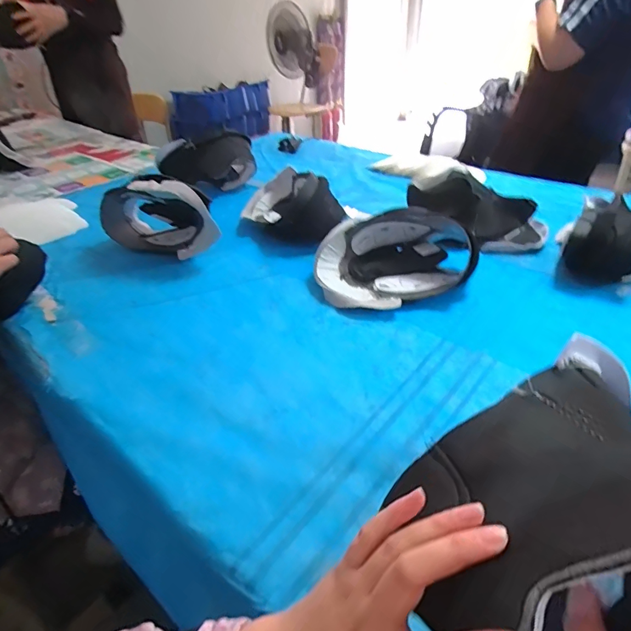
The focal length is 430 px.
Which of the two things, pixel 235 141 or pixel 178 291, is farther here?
pixel 235 141

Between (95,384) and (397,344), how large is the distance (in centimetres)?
43.2

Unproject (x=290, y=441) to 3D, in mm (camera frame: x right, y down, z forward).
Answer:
(-29, 149, 504)

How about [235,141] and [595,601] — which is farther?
[235,141]

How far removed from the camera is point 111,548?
1060mm

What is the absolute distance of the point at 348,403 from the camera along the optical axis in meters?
0.542

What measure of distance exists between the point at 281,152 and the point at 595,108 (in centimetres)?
96.6

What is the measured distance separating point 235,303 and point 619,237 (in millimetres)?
624

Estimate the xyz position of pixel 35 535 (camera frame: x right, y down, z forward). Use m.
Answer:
(-0.456, 0.359, 0.698)

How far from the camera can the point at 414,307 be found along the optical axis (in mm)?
686

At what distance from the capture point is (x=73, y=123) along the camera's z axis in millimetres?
2326

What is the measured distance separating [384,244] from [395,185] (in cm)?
45.9

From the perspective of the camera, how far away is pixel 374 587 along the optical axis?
0.774ft

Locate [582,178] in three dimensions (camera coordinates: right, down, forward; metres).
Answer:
(0.909, -0.465, 1.455)

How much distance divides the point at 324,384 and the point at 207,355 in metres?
0.184

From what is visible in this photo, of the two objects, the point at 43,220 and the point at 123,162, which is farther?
the point at 123,162

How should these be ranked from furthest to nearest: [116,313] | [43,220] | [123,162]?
[123,162] > [43,220] > [116,313]

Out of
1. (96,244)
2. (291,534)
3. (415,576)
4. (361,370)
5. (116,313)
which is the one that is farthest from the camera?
(96,244)

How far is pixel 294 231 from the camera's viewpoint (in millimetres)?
891

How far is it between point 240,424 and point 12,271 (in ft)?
1.572

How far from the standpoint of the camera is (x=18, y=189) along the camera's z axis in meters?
1.408

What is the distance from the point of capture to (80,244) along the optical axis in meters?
1.010

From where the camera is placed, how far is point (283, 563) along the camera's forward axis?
400mm
